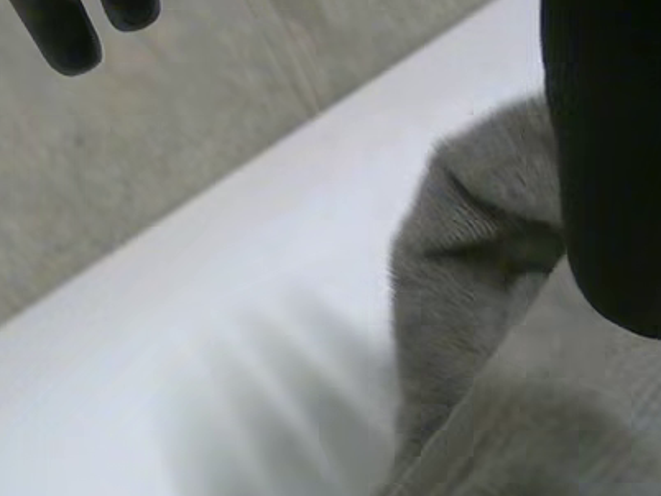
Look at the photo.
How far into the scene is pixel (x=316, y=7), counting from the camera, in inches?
24.1 in

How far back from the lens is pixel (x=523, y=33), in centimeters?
57.4 cm

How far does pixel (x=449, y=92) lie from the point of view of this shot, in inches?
20.9 in

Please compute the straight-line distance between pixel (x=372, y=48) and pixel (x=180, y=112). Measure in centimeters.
20.9 cm

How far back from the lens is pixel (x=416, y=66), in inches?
24.7 in

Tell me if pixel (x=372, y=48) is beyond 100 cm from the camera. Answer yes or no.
no

